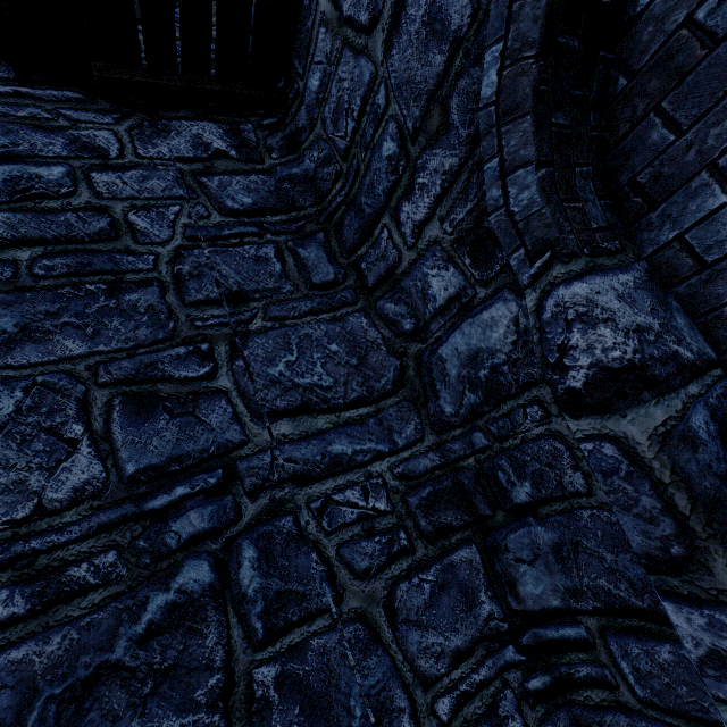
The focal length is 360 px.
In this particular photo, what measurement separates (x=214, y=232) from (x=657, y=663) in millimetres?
3883

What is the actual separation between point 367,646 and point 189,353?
211 cm

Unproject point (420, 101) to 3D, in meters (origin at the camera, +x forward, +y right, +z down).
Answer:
(2.25, 0.35, -1.62)

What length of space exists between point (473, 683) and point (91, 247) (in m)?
3.77

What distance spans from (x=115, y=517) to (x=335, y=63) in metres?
3.52

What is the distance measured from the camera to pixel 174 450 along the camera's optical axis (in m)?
2.17

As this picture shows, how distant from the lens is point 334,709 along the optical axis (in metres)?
1.92

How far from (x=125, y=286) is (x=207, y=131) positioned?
6.25 feet

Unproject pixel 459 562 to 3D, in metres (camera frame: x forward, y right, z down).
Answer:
(2.47, 0.65, 1.36)

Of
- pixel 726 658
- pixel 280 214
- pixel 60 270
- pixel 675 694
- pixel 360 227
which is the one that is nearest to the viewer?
pixel 726 658

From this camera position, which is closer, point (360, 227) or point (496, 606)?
point (496, 606)

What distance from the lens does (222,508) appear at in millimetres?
2131

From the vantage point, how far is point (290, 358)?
2707mm

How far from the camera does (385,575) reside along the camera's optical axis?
7.52 ft

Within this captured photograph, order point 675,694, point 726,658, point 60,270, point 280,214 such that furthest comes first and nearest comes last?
point 280,214, point 60,270, point 675,694, point 726,658

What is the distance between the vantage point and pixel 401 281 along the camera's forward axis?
2.83 metres

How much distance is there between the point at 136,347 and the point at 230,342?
1.87 ft

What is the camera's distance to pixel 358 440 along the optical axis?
2619mm

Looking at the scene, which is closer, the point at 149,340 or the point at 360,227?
the point at 149,340

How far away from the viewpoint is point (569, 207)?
5.70 ft

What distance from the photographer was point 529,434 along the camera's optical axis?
7.04 ft

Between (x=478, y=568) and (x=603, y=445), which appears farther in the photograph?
(x=478, y=568)

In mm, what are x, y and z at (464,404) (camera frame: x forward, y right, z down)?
(2562, 709, 292)
